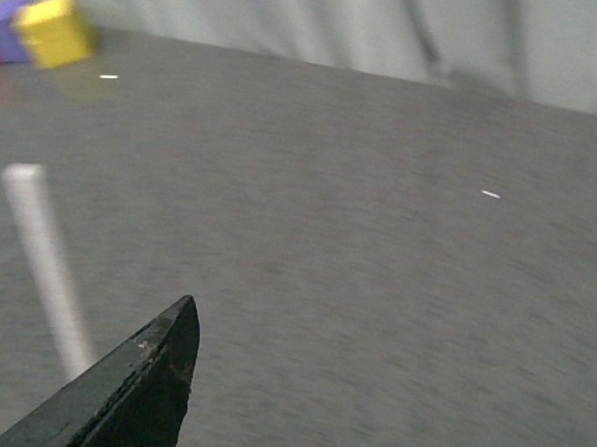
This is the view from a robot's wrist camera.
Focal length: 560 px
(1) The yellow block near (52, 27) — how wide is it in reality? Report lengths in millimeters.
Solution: 78 millimeters wide.
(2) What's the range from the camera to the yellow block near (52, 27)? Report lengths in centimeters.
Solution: I'd say 68.8 centimeters.
